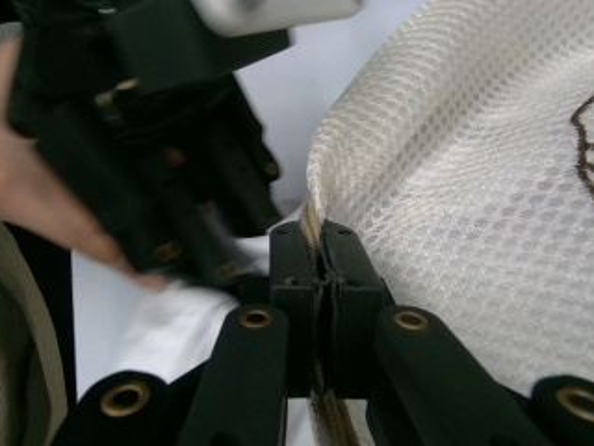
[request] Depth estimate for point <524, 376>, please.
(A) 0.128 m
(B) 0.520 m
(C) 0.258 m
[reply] A
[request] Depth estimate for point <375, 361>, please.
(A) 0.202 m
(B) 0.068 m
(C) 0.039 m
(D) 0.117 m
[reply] B
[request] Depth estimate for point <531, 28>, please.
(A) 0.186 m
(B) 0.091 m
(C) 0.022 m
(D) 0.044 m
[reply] A
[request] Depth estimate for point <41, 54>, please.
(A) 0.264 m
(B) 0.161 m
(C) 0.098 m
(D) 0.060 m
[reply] C
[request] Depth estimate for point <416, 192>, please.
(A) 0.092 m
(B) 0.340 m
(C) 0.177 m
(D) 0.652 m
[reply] C
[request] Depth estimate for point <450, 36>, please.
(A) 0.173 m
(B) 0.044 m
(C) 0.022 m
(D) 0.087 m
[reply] A
